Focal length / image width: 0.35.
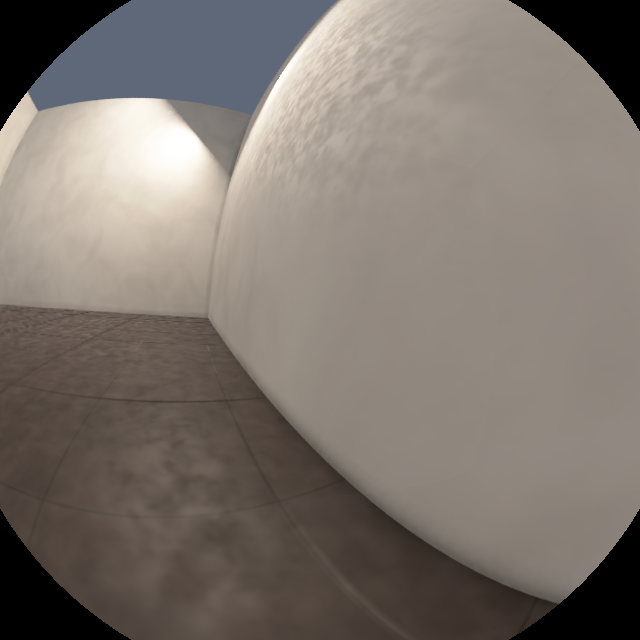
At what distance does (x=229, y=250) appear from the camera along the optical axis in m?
1.17

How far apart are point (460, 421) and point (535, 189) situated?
192 mm

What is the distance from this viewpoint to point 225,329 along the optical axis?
3.475 ft

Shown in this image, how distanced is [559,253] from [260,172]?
98.4 centimetres

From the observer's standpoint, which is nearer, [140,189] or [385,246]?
[385,246]

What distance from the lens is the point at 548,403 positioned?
8.5 cm

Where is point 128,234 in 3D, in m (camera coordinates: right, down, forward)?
(-1.924, -0.859, 1.550)

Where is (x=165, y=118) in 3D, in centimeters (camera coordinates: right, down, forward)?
(-183.8, -239.7, 141.1)

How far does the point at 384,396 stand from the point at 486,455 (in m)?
0.12

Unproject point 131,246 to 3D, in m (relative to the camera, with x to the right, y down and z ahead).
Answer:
(-1.883, -0.734, 1.592)

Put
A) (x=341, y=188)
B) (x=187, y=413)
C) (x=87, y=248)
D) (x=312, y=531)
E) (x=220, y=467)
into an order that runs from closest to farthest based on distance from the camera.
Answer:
1. (x=312, y=531)
2. (x=220, y=467)
3. (x=341, y=188)
4. (x=187, y=413)
5. (x=87, y=248)

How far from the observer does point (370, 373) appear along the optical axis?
0.24m

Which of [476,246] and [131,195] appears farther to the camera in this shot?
[131,195]

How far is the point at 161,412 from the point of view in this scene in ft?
1.08

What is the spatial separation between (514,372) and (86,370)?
32.73 inches

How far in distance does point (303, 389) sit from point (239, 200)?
1.21 m

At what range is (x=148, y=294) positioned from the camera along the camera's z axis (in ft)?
5.79

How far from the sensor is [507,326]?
12.0 cm

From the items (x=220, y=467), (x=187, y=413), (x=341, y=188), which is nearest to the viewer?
(x=220, y=467)

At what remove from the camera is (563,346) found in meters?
0.08

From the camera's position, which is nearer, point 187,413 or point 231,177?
point 187,413

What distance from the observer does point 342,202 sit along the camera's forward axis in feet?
0.96

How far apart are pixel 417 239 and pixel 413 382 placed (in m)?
0.13
